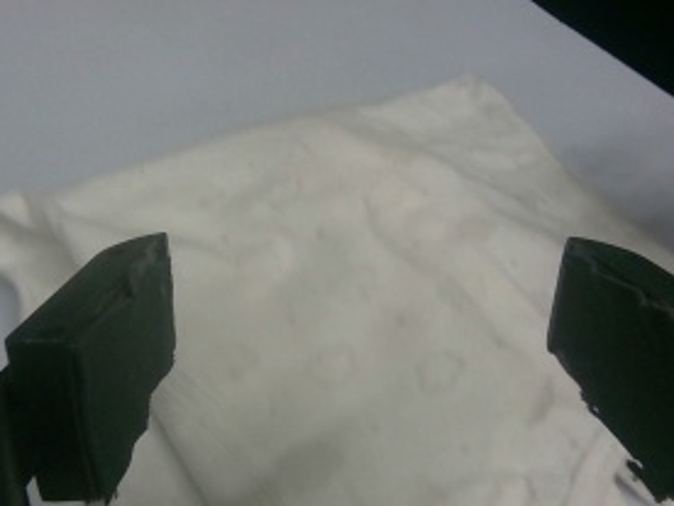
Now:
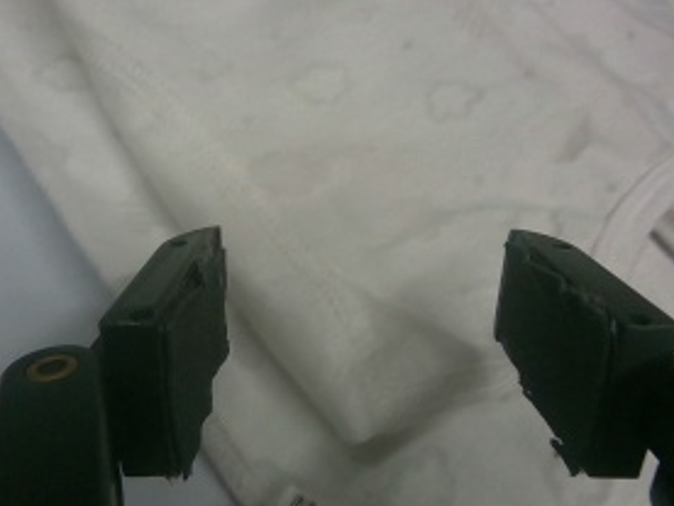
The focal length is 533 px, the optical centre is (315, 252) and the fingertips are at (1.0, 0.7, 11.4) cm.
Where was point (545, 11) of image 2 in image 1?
[510, 273]
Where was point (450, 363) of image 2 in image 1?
out of view
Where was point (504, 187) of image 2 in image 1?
[486, 455]
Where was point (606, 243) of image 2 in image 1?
[573, 502]
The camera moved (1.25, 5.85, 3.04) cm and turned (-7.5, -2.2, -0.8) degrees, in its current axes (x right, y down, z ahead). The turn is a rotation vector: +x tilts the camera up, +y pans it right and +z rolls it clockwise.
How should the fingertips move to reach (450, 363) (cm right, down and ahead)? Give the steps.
In image 1: out of view, so can't triangulate
Estimated depth ≈ 9.5 cm
Right of the camera = (x - centre x) * depth / focal length = (450 - 315) * 9.5 / 533 = 2.4 cm
Down from the camera = (y - centre y) * depth / focal length = (363 - 252) * 9.5 / 533 = 2.0 cm
Offset = (right, down, depth) - fingertips = (2.4, 2.0, 9.5) - (1.0, 0.7, 11.4) = (1.4, 1.3, -1.9) cm
If I closed now, would that point be between the fingertips? yes
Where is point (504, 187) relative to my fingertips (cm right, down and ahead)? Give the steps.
In image 1: (486, 455)
Lens distortion: small
Without the rotation = (486, 455) rotated by (7.5, 2.2, 0.8) degrees = (499, 383)
Shift in y = 383 - 187 = 196 px
Pixels from centre = 383 - 252 = 131 px
Depth = (focal length * move down - pixels from centre * move ahead) / shift = (533 * 5.85 - 131 * 3.04) / 196 = (3118.05 - 398.24) / 196 = 2719.81 / 196 = 13.9 cm
Right of the camera = (x - centre x) * depth / focal length = (504 - 315) * 13.9 / 533 = 4.9 cm
Down from the camera = (y - centre y) * depth / focal length = (187 - 252) * 13.9 / 533 = -1.7 cm
Offset = (right, down, depth) - fingertips = (4.9, -1.7, 13.9) - (1.0, 0.7, 11.4) = (3.9, -2.4, 2.5) cm
If I closed now, would that point be between the fingertips? no
